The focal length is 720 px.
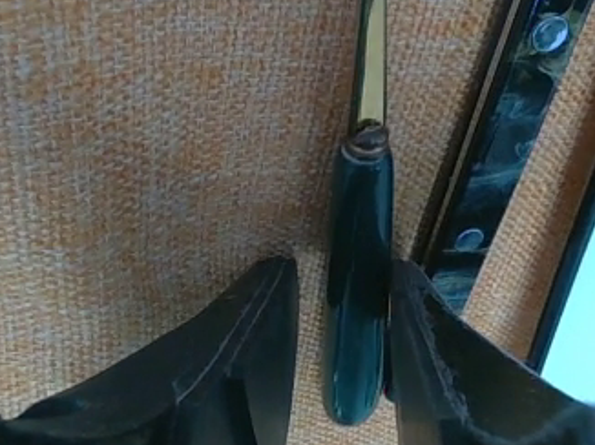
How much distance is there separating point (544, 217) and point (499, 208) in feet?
0.053

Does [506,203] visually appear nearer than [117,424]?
No

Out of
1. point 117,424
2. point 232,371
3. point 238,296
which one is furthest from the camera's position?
point 238,296

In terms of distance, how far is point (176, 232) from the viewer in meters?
0.126

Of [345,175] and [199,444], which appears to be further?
[345,175]

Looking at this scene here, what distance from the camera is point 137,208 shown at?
0.392 feet

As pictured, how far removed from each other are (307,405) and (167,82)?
3.72 inches

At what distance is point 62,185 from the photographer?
111 mm

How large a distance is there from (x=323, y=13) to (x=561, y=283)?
3.19 inches

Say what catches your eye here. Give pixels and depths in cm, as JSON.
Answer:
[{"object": "dark handle", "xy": [356, 276], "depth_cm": 13.7}, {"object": "black handle", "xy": [546, 39], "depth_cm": 11.0}]

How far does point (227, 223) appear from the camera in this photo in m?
0.129

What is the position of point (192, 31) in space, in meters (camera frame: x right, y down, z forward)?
(-0.015, -0.027, 0.102)

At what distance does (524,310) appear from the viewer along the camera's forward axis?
0.545ft

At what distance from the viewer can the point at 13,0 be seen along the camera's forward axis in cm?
9.0

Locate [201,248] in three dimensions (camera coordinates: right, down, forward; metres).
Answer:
(-0.017, 0.005, 0.131)

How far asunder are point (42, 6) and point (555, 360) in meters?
0.142

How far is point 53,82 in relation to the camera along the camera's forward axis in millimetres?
100

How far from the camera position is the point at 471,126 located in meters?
0.124
